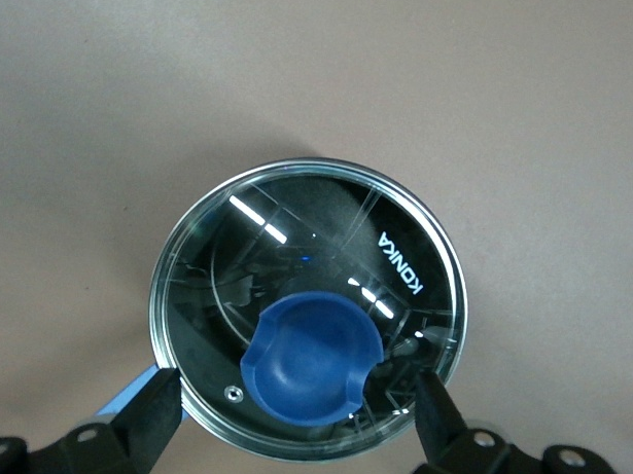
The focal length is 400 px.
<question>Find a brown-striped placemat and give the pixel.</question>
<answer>I can't see the brown-striped placemat here.</answer>
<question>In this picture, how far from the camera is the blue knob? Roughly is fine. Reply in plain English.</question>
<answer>Roughly 173 millimeters.</answer>
